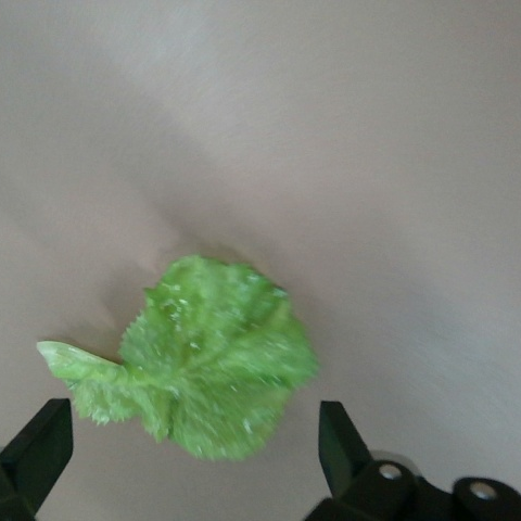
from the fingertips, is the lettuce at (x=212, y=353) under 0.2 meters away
Yep
